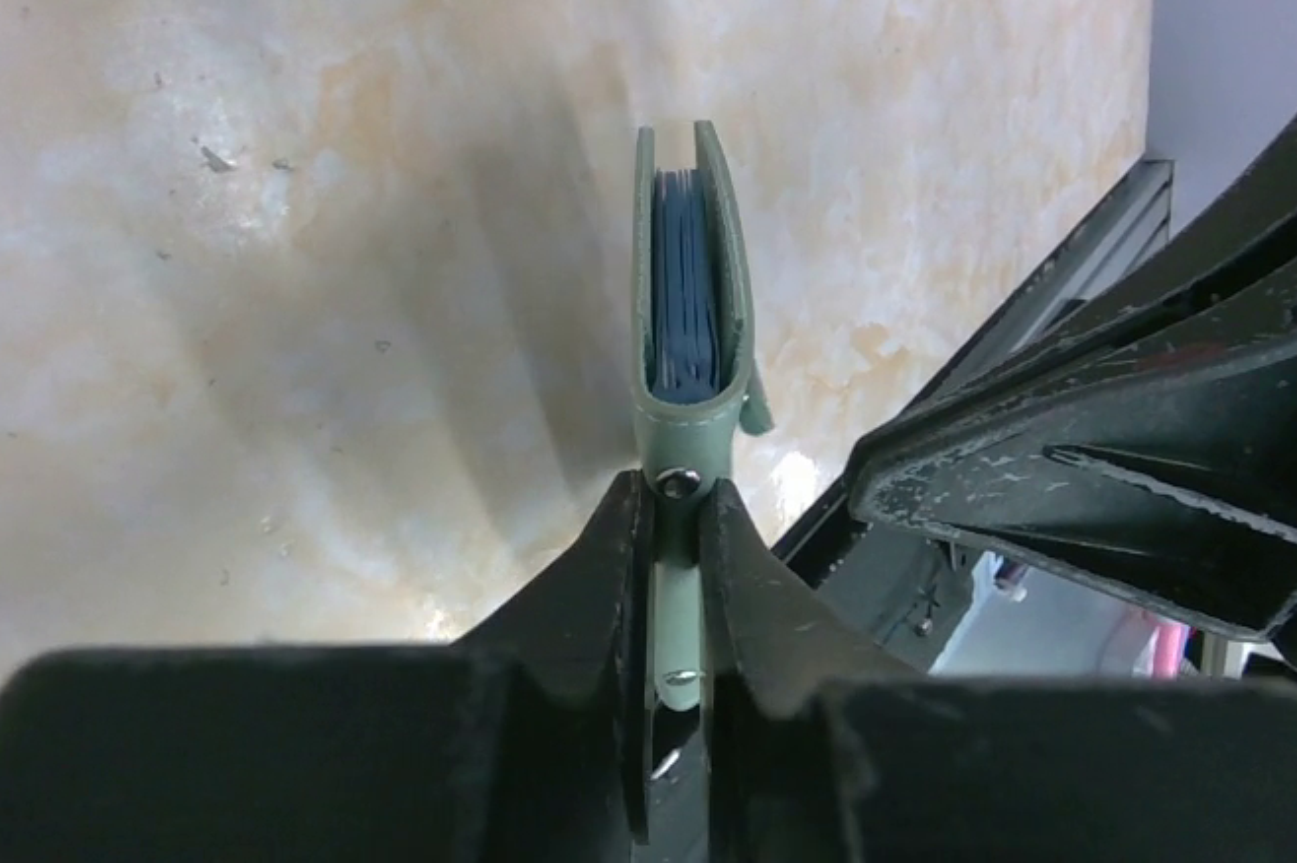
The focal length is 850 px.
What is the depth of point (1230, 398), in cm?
14.5
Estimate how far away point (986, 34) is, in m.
0.363
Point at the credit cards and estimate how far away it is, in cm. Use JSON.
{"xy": [692, 292], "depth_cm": 13.4}
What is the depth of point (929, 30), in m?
0.324
